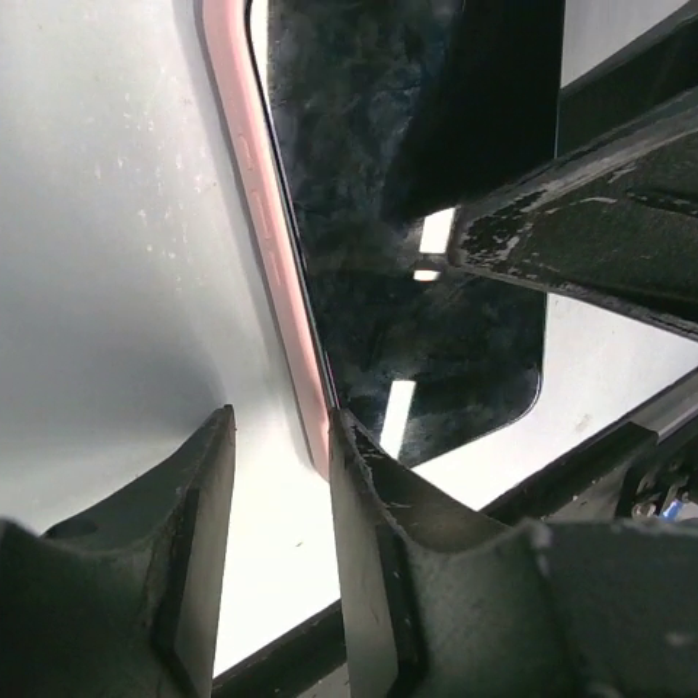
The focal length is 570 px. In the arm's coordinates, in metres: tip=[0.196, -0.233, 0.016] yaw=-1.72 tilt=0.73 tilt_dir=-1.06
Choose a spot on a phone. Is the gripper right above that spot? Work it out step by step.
Phone: pixel (227, 35)
Going straight down, the gripper lands at: (254, 401)
Gap right in the image ≈ -0.007 m
Gap up in the image ≈ 0.089 m
Image right, in the arm's axes = (cos(yaw), sin(yaw)) = (cos(-1.72), sin(-1.72)) = (-0.149, -0.989)
Image up, in the arm's axes = (-sin(yaw), cos(yaw)) = (0.989, -0.149)
Move = gap right · image right + gap up · image up = -0.007 · (-0.149, -0.989) + 0.089 · (0.989, -0.149) = (0.089, -0.006) m
New position = tip + move = (0.196, -0.233) + (0.089, -0.006) = (0.285, -0.239) m
Length of the move = √(0.089² + (-0.006)²) = 0.089 m
Lined up (within 0.02 m)? 0.089 ≥ 0.02, so no
